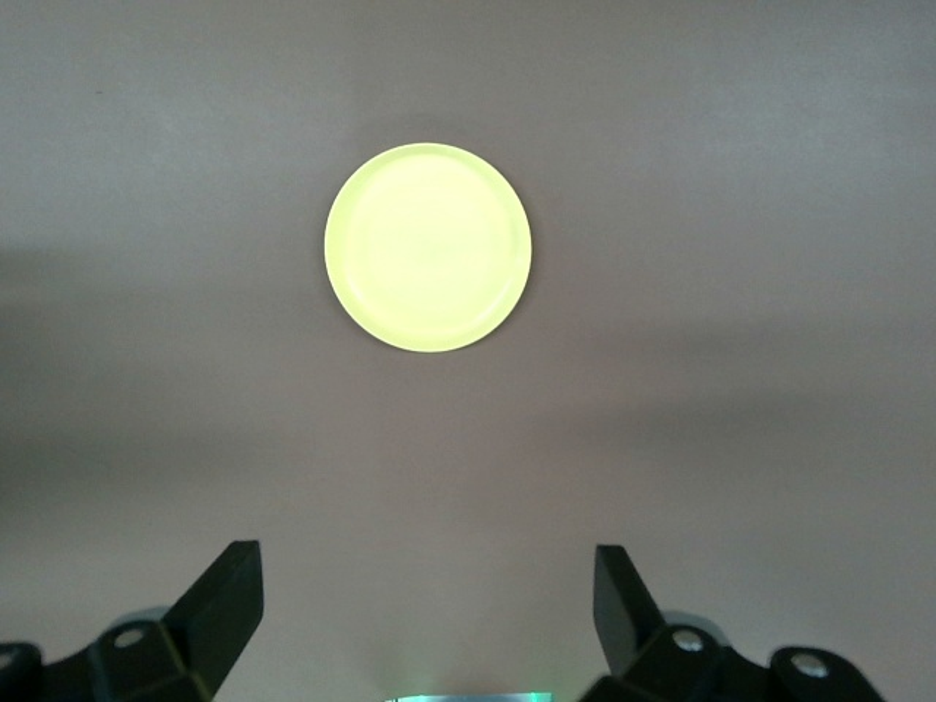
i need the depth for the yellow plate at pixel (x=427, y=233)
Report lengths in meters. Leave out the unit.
0.517
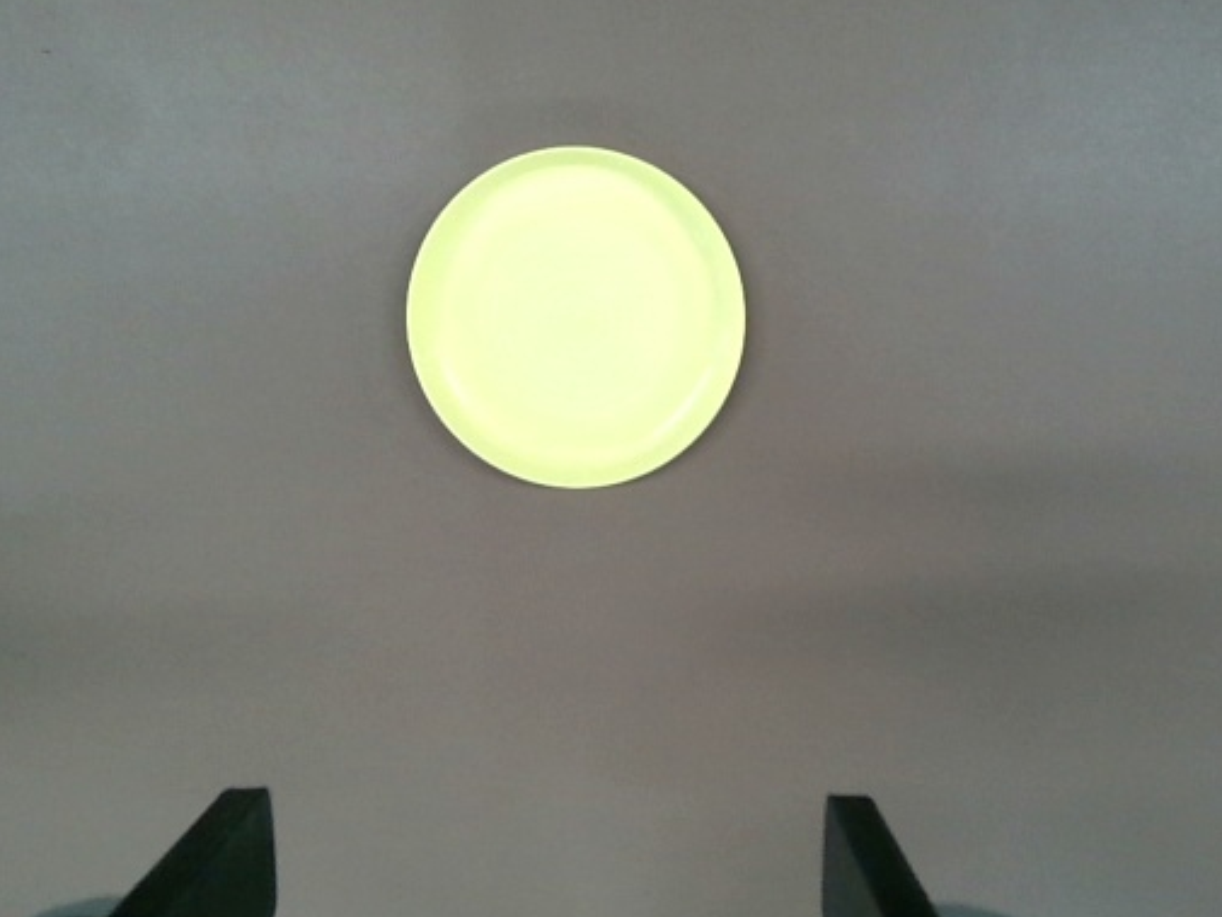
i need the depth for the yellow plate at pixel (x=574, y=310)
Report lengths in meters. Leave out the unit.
0.524
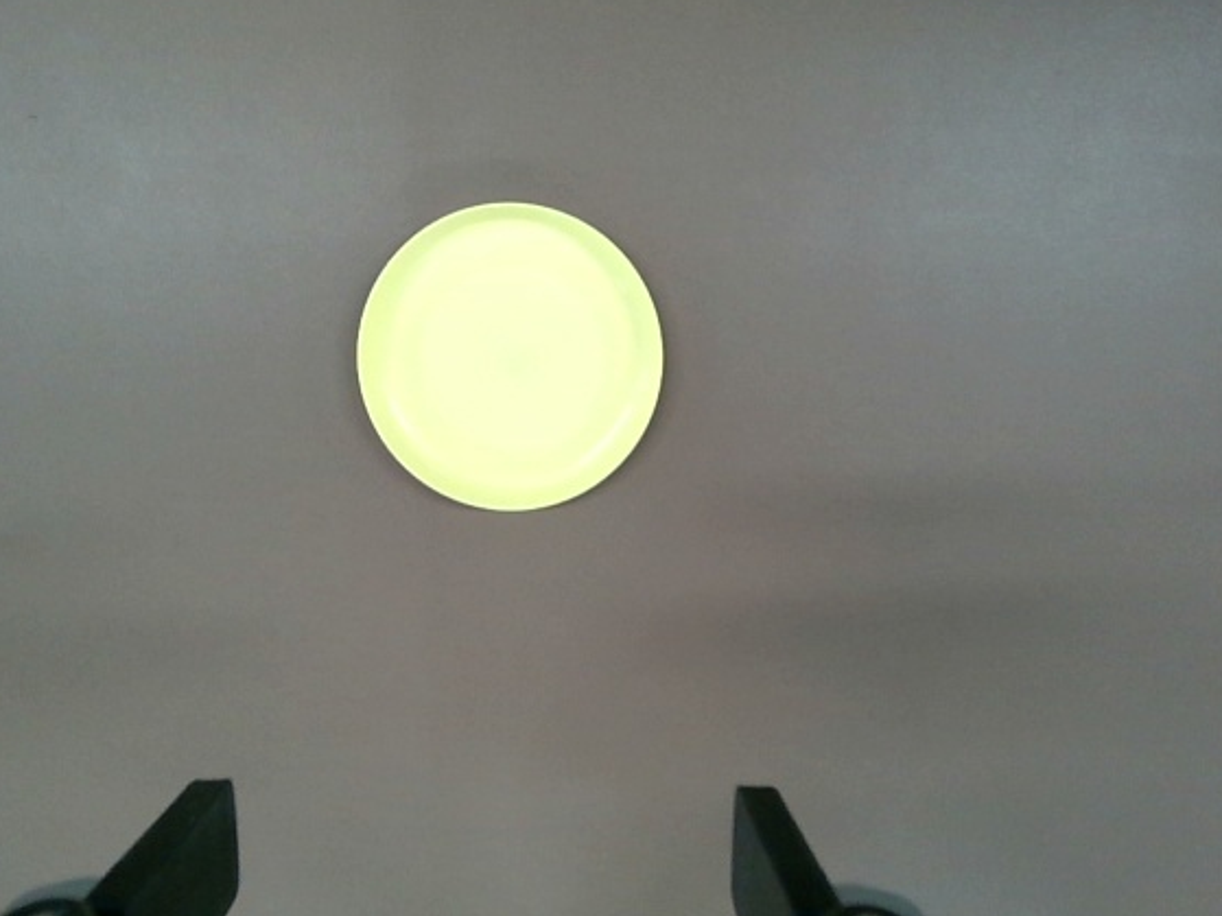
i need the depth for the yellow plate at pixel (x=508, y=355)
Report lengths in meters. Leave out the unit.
0.526
